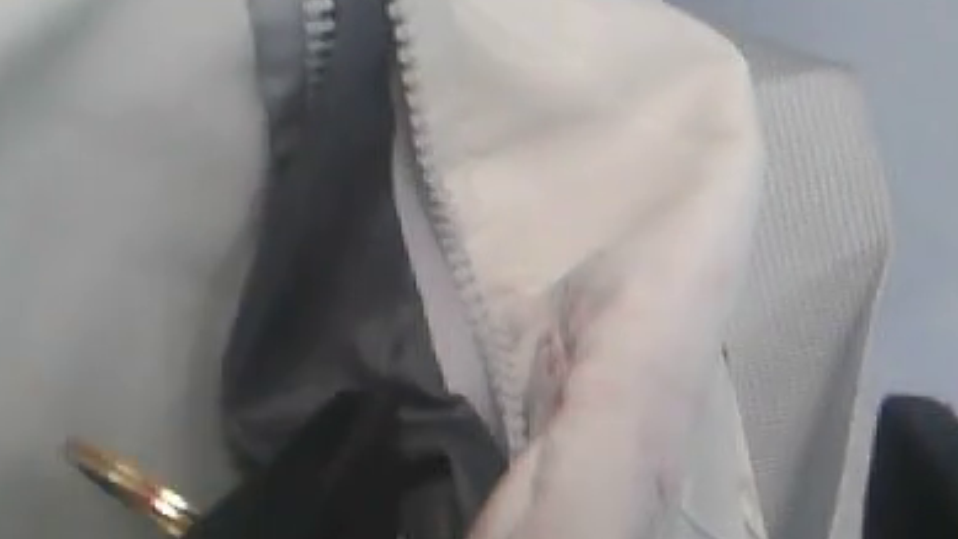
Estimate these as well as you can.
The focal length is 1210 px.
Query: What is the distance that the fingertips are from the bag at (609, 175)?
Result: I estimate 8 centimetres.
